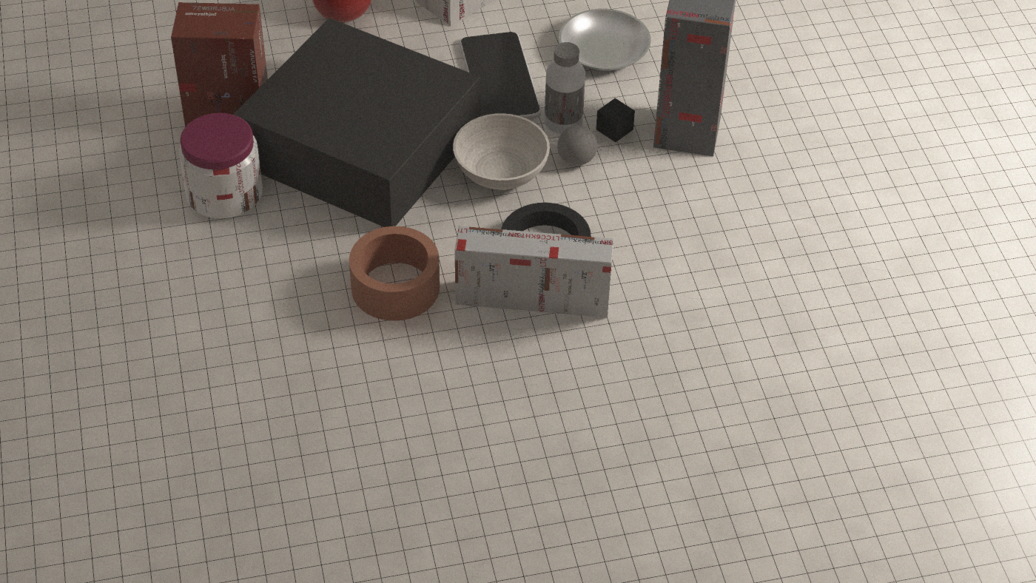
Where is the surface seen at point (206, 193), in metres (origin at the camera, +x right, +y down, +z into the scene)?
(-0.358, -0.112, 2.157)

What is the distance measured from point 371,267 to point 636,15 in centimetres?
55.7

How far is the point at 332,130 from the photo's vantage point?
85.69 inches

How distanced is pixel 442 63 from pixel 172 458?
60.0 centimetres

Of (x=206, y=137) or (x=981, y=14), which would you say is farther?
(x=981, y=14)

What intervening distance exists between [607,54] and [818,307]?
18.85 inches

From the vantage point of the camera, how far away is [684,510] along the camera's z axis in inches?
75.80

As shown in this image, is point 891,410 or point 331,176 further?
point 331,176

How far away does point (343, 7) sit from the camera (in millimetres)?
2386

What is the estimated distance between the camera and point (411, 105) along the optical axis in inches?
86.90

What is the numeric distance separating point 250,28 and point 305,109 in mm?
112

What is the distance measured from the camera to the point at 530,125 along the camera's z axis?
225.2 centimetres

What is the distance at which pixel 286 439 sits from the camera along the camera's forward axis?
197.9 centimetres

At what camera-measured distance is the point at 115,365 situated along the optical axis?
204.3cm

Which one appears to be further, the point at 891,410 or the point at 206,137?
the point at 206,137

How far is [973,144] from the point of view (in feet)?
7.533

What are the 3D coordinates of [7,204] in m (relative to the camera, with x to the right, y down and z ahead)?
(-0.598, -0.102, 2.204)
